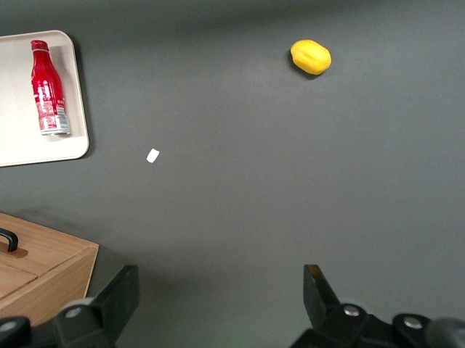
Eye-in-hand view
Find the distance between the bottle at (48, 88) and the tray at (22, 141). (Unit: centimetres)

14.3 centimetres.

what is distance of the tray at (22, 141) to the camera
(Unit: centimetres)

61.1 centimetres.

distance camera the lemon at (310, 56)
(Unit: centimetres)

54.0 centimetres.

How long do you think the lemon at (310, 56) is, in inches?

3.3 inches.

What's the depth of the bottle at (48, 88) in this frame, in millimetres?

567 millimetres.

